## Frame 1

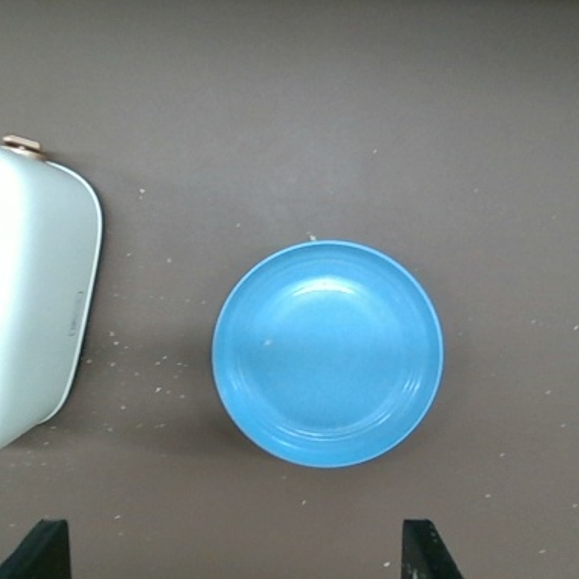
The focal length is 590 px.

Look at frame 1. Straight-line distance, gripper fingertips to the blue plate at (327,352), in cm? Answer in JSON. {"result_cm": 36.1}
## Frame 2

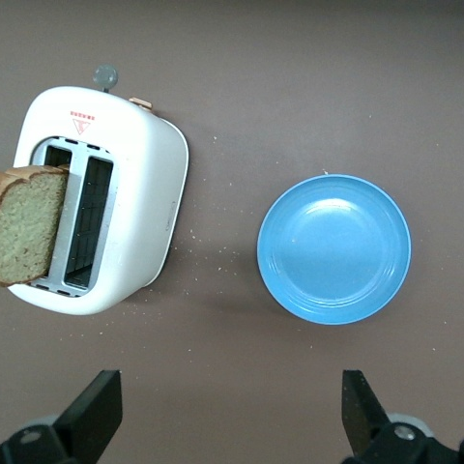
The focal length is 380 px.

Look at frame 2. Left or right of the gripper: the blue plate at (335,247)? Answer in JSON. {"result": "right"}
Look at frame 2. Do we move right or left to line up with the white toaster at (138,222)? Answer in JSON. {"result": "left"}
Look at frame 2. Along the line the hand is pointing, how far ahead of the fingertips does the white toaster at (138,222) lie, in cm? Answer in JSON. {"result_cm": 20.8}
